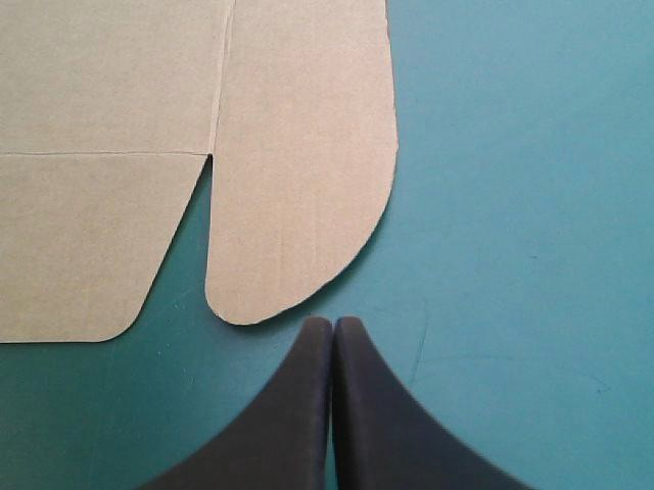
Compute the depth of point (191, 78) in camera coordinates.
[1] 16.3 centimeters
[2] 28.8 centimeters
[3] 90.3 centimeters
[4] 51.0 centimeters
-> 2
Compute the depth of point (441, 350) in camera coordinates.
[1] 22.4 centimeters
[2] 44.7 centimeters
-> 1
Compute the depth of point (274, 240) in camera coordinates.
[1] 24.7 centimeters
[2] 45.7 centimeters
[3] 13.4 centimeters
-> 1
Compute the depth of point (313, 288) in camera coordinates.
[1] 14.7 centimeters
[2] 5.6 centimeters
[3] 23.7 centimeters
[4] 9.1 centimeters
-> 3
